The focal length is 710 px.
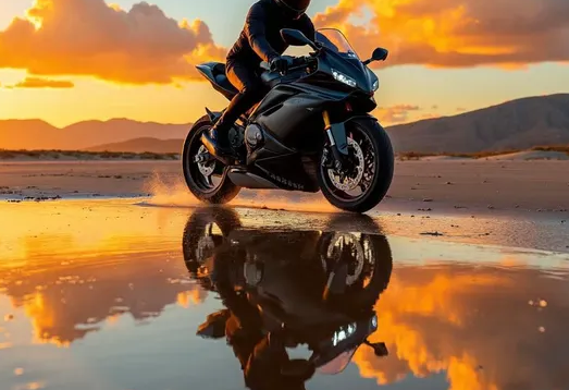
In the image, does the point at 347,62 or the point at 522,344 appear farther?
the point at 347,62

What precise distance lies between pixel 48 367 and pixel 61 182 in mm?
11305

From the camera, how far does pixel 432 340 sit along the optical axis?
8.06 ft

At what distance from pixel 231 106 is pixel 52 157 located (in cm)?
2943

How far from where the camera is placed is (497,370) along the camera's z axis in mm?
2136

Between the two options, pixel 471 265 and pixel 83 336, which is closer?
pixel 83 336

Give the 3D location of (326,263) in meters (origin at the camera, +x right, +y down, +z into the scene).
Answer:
(0.25, 0.39, 4.12)

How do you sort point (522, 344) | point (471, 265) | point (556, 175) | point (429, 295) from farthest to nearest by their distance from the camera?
1. point (556, 175)
2. point (471, 265)
3. point (429, 295)
4. point (522, 344)

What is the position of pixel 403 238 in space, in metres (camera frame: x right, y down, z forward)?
(0.87, 0.31, 5.17)

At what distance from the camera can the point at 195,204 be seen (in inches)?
336

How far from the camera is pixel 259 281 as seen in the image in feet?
11.8

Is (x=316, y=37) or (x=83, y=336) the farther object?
(x=316, y=37)

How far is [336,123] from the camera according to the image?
22.6ft

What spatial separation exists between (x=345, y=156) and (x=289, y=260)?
287 cm

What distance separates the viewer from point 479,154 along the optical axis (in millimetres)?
42720

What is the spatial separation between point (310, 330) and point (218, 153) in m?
5.73

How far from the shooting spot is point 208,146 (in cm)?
847

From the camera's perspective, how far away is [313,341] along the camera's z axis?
8.18 ft

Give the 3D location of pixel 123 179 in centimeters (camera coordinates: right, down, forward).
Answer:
(-315, -32, 1421)

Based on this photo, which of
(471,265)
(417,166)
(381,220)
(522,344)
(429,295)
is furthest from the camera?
(417,166)

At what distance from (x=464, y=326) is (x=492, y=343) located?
0.23 m

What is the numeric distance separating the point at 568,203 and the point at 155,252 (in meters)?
5.11

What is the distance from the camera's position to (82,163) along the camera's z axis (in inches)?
1071
